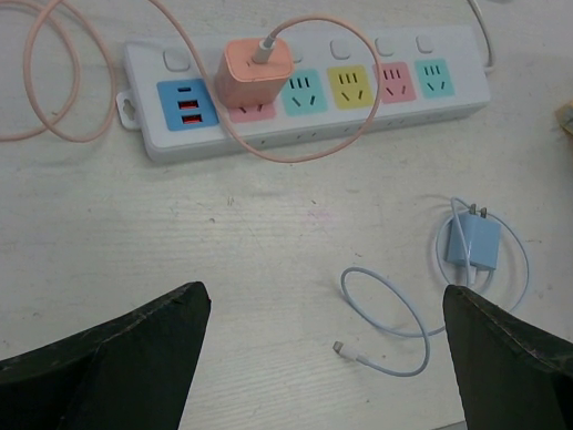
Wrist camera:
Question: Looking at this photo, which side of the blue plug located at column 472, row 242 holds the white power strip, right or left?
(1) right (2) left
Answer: (2) left

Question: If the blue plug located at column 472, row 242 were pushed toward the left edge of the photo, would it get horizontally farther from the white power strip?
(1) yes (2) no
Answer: (2) no

